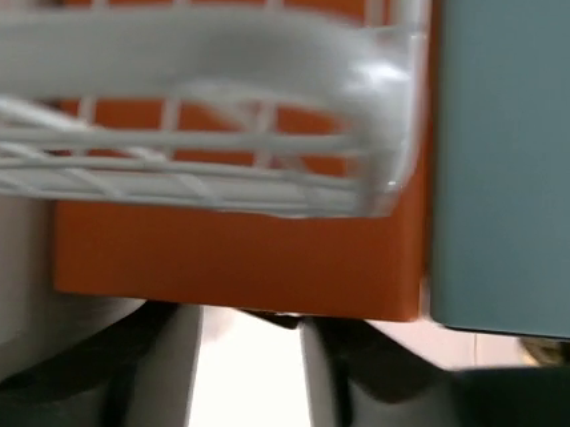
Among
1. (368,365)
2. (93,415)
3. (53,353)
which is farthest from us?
(53,353)

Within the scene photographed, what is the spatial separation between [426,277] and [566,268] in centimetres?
2.1

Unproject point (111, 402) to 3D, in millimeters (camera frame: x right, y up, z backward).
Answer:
(-22, -24, -66)

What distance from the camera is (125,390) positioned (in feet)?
0.235

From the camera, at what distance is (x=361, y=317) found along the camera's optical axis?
0.283 feet

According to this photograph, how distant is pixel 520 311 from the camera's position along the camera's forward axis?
8.1cm

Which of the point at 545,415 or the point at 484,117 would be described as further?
the point at 484,117

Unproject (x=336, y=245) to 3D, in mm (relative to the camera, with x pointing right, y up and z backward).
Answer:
(8, -5, -87)

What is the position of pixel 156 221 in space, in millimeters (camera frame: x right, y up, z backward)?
(-24, -1, -95)

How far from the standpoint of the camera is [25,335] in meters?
0.102

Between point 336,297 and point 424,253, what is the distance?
16 mm

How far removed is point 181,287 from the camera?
0.095 metres

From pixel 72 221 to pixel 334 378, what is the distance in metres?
0.059

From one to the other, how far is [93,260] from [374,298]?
0.176 feet

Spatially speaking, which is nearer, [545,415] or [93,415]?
[545,415]

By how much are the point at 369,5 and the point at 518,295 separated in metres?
0.050

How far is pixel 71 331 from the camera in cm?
11.6

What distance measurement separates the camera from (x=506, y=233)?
3.20 inches

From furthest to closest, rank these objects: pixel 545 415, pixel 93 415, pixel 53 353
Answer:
pixel 53 353
pixel 93 415
pixel 545 415

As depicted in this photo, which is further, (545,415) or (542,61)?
(542,61)

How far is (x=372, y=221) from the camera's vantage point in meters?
0.085

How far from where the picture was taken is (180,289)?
9.5 centimetres
